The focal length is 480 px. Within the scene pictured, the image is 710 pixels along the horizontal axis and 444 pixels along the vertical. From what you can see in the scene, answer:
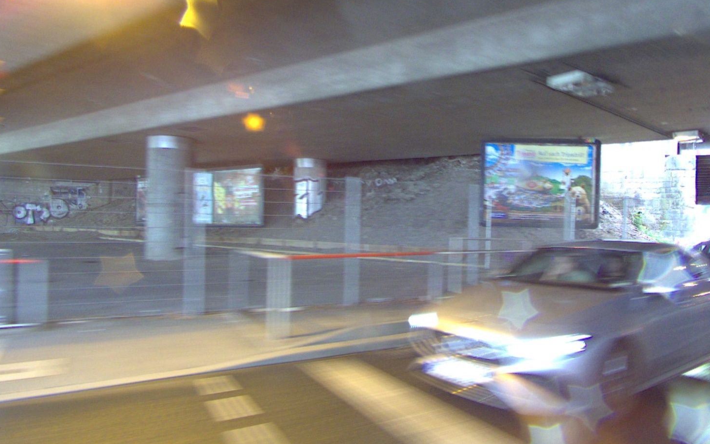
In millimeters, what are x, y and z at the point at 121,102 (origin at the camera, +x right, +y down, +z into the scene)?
(-7829, -3836, 16434)

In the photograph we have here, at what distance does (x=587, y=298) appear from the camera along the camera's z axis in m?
4.01

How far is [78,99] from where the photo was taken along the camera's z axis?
54.8 feet

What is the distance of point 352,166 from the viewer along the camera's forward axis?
28122 mm

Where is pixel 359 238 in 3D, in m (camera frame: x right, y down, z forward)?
(0.17, 0.62, 18.66)

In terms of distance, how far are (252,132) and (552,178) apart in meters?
10.4

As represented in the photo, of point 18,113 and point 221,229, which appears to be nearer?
point 18,113

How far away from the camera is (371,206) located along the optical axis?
73.0ft

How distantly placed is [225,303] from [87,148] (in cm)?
1675

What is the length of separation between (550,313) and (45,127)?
22032mm

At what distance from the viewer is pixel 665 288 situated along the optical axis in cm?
409

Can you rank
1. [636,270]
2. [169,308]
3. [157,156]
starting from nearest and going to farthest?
[636,270] < [169,308] < [157,156]

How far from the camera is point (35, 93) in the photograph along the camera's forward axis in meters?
16.7

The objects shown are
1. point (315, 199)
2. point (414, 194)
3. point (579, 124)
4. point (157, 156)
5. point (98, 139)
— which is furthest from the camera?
point (315, 199)

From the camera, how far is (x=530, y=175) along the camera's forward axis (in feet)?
52.7

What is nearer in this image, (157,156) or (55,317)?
(55,317)

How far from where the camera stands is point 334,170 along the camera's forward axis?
94.2 ft

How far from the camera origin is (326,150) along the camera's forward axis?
2071 cm

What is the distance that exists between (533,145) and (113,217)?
93.7 ft

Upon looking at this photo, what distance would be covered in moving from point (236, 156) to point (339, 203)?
214 inches

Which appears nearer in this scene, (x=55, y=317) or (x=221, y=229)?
(x=55, y=317)

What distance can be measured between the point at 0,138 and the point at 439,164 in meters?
20.8

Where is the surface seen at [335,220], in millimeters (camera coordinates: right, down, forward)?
(-837, -75, 21668)
